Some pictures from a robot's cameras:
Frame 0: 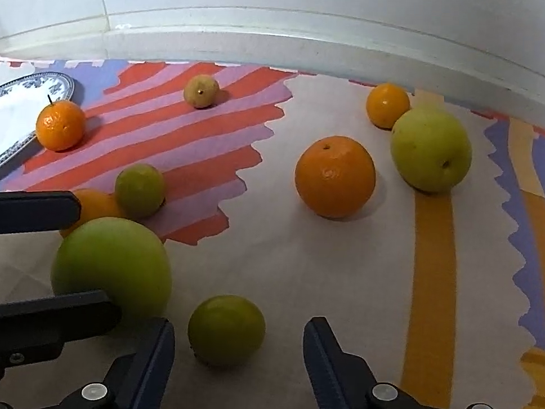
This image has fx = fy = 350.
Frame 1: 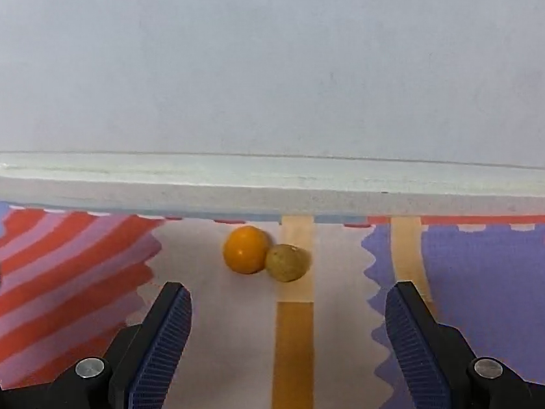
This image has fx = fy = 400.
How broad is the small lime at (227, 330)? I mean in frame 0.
29 millimeters
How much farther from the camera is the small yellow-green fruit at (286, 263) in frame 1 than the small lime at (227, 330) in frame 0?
158 millimeters
